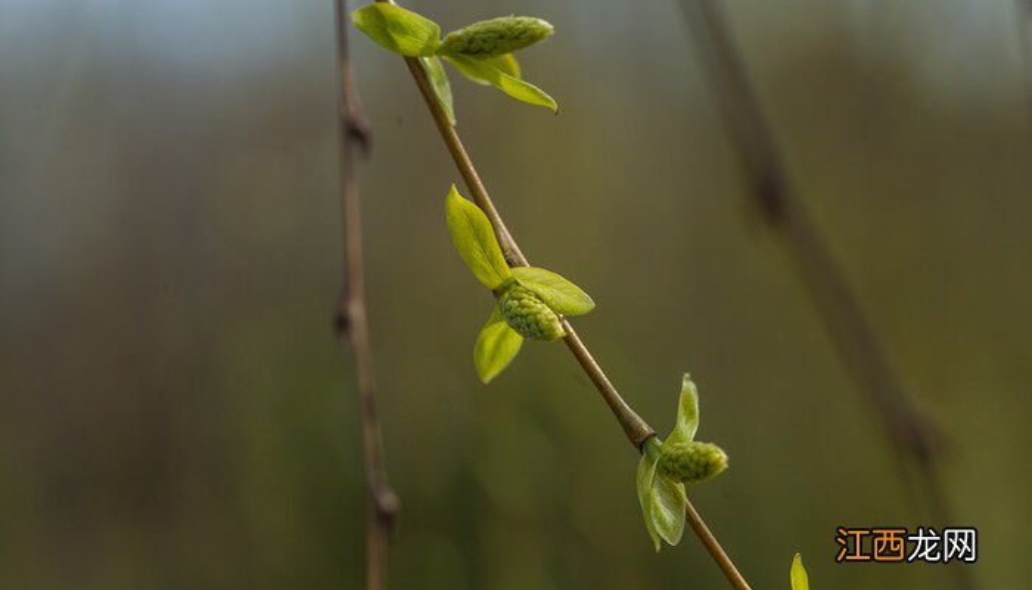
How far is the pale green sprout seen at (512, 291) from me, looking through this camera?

16.9 centimeters

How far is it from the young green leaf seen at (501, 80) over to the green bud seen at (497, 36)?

0.8 centimeters

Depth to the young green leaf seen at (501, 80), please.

17.5 centimeters

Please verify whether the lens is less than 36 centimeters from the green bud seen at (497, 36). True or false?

true

